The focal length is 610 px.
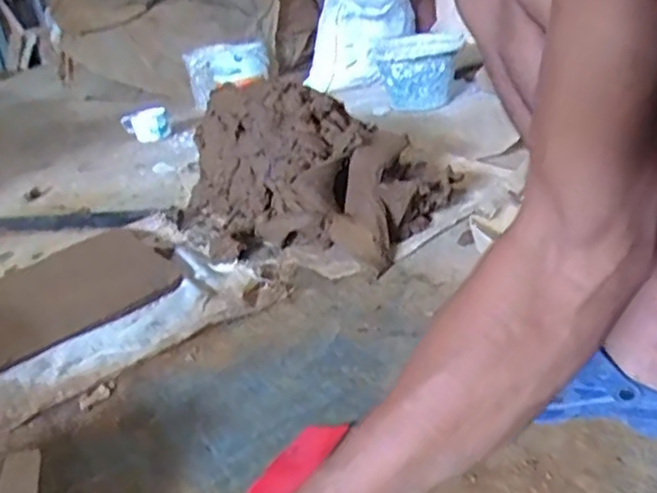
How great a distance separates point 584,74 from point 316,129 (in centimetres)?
75.1

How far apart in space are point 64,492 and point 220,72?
4.808 feet

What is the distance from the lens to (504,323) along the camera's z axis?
14.06 inches

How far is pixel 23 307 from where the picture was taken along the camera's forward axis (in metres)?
0.95

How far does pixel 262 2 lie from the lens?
2212mm

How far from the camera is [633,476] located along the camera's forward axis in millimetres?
526

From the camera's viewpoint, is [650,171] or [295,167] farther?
[295,167]

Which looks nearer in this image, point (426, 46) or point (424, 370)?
point (424, 370)

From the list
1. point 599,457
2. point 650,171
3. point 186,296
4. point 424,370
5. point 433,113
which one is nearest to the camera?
point 650,171

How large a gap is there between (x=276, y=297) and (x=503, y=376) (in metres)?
0.55

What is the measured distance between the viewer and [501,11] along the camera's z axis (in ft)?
1.67

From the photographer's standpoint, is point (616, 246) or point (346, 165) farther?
point (346, 165)

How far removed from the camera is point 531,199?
378 millimetres

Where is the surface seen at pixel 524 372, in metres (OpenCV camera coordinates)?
(0.113, 0.073, 0.351)

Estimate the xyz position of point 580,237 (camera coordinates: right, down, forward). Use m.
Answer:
(0.144, -0.005, 0.348)

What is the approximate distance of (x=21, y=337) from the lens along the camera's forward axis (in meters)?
0.94

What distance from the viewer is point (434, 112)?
1518mm

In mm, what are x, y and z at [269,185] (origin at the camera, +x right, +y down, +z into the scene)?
(-95, -100, 1004)

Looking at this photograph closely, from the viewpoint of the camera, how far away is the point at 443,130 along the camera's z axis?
53.33 inches

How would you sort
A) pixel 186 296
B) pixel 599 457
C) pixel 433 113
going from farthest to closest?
pixel 433 113, pixel 186 296, pixel 599 457

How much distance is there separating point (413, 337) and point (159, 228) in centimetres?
54.7

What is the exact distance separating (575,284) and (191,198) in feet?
3.24

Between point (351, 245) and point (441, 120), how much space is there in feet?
2.13
